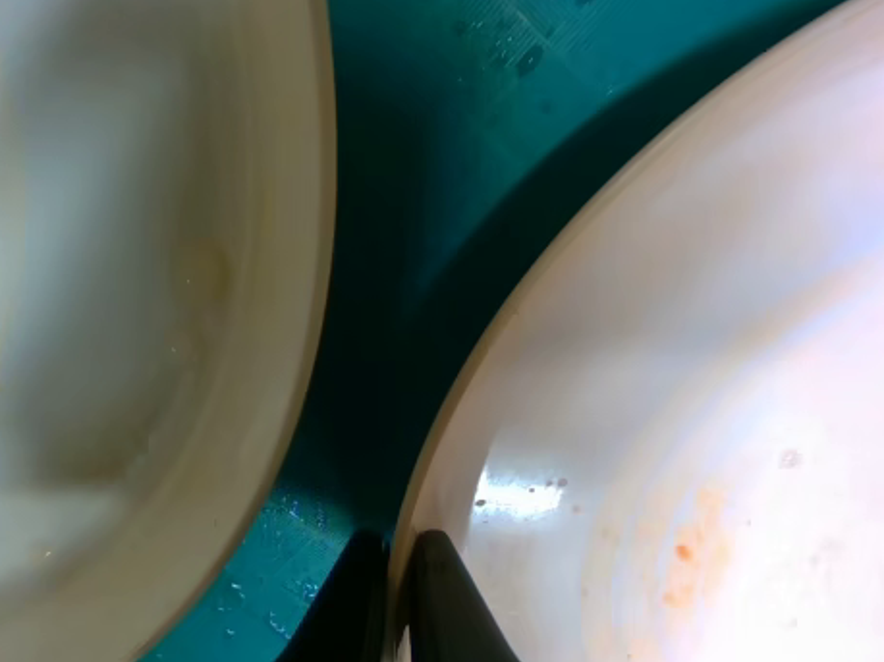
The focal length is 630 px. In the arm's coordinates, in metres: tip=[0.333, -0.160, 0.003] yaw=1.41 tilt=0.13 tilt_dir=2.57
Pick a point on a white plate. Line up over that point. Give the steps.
White plate: at (715, 471)
Where the gripper would land: (391, 544)
Offset right in the image: about 0.050 m
Offset up in the image: about 0.013 m
Image right, in the arm's axes = (cos(yaw), sin(yaw)) = (cos(1.41), sin(1.41)) = (0.160, 0.987)
Image up, in the arm's axes = (-sin(yaw), cos(yaw)) = (-0.987, 0.160)
Move = offset right * image right + offset up * image up = 0.050 * (0.160, 0.987) + 0.013 * (-0.987, 0.160) = (-0.005, 0.051) m
Goal = tip + move = (0.333, -0.160) + (-0.005, 0.051) = (0.328, -0.109) m
Distance to move = sqrt((-0.005)^2 + 0.051^2) = 0.051 m
Lined up before moving (within 0.02 m)? 0.051 >= 0.02, so no
